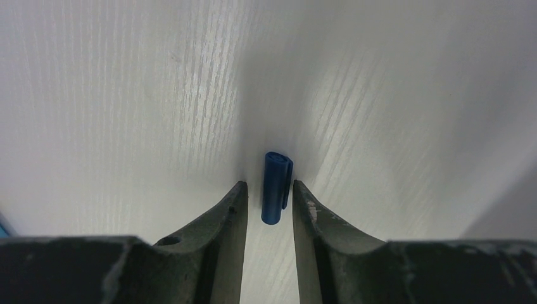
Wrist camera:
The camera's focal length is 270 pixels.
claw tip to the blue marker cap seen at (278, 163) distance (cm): 2
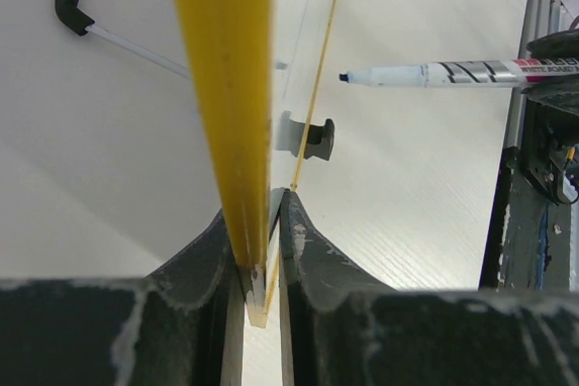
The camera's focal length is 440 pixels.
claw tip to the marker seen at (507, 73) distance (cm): 10
